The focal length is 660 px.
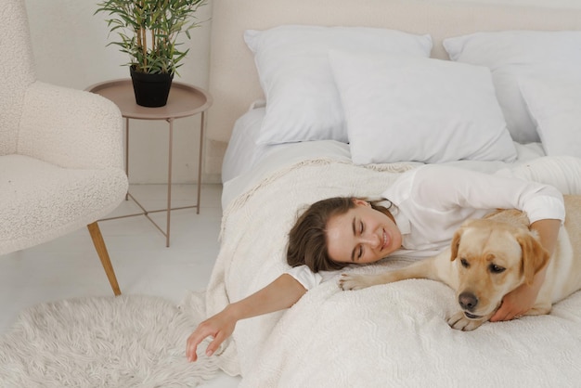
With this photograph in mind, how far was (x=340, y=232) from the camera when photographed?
5.39 feet

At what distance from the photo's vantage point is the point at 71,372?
6.07 ft

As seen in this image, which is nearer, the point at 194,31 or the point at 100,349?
the point at 100,349

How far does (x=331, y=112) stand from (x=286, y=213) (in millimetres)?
649

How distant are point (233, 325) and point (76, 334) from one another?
2.46 ft

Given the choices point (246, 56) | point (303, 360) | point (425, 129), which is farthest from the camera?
point (246, 56)

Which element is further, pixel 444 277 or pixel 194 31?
pixel 194 31

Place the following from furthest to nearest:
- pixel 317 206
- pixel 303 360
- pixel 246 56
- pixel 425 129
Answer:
pixel 246 56 → pixel 425 129 → pixel 317 206 → pixel 303 360

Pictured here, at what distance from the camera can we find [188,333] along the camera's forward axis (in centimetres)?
205

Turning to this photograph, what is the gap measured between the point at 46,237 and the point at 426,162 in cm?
128

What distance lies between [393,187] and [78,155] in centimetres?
104

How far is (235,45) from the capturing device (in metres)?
2.71

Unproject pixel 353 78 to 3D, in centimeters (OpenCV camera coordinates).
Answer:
(22, -41, 234)

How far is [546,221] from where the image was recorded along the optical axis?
146 centimetres

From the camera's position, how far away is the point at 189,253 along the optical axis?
2.55 meters

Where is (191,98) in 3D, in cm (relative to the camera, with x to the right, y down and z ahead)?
(-40, -38, 264)

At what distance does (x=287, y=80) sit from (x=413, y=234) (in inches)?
34.7

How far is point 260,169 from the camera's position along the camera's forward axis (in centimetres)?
223

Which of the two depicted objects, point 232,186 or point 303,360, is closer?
point 303,360

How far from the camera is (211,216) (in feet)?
9.38

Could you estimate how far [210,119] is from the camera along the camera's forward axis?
2838 mm

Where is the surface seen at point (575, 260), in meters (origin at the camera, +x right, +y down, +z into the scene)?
(0.67, 0.16, 1.55)

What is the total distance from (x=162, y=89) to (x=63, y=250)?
0.71 metres
